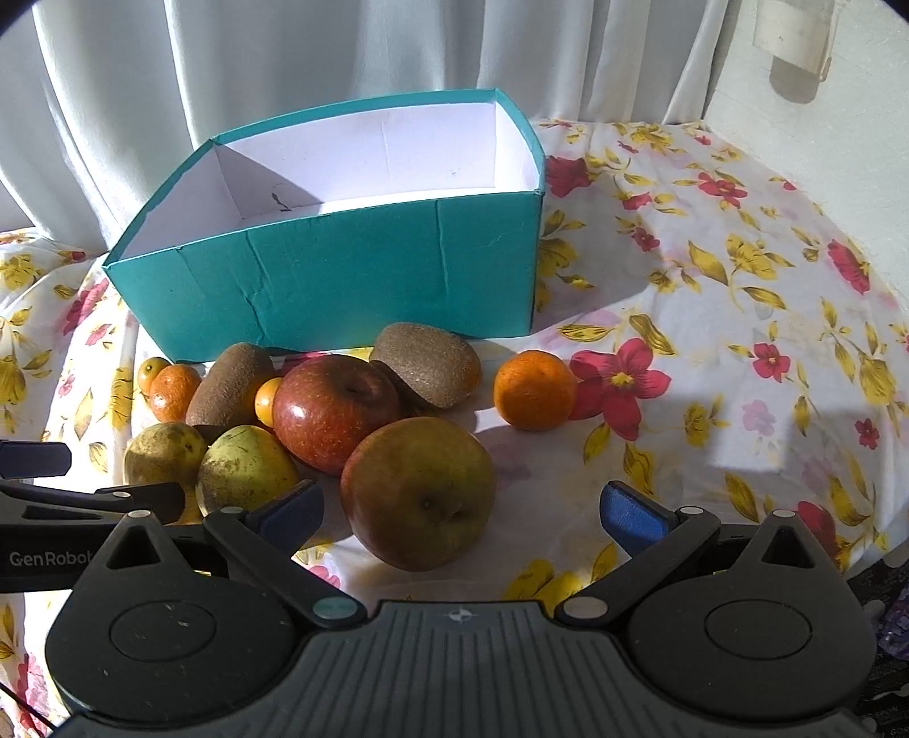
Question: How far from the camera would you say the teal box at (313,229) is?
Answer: About 193 millimeters

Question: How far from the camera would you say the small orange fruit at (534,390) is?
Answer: About 217 millimeters

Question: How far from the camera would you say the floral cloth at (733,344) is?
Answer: About 265 millimeters

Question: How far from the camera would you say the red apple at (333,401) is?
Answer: About 188 millimeters

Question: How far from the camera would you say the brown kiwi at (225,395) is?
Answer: About 223 millimeters

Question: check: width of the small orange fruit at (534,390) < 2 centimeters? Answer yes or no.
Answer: No

